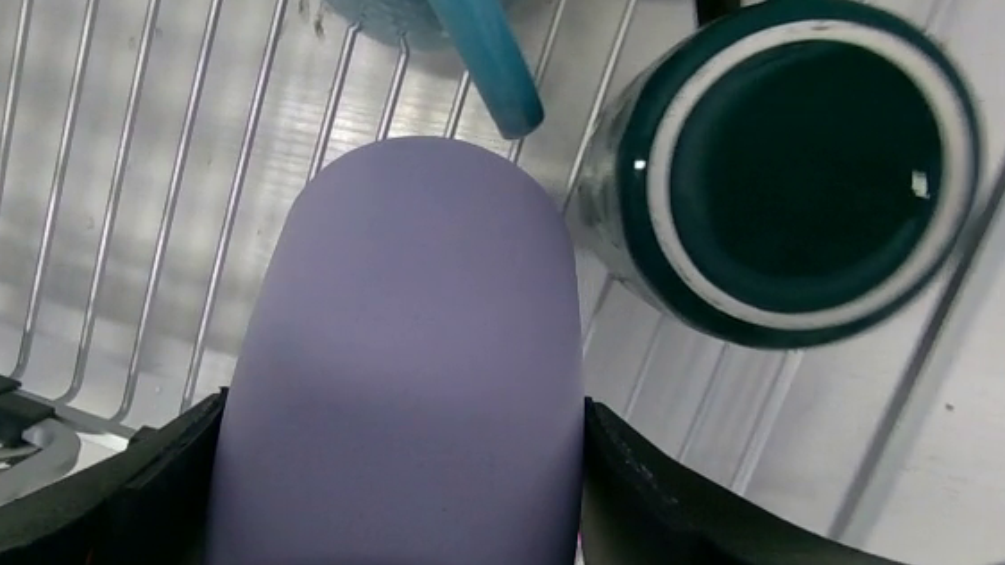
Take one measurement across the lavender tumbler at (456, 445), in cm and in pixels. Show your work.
Real span ≈ 6.0 cm
Endpoints: (223, 421), (582, 458)
Span in the image = √((582 − 223)² + (458 − 421)²) = 361 px
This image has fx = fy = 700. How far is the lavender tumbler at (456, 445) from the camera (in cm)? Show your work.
Depth = focal length × real span ÷ span in the image = 700 × 6.0 ÷ 361 = 11.6 cm
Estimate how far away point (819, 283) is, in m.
0.161
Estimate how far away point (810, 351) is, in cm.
29.2
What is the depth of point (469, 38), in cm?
17.3
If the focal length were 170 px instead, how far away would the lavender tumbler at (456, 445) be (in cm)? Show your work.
Depth = focal length × real span ÷ span in the image = 170 × 6.0 ÷ 361 = 2.8 cm
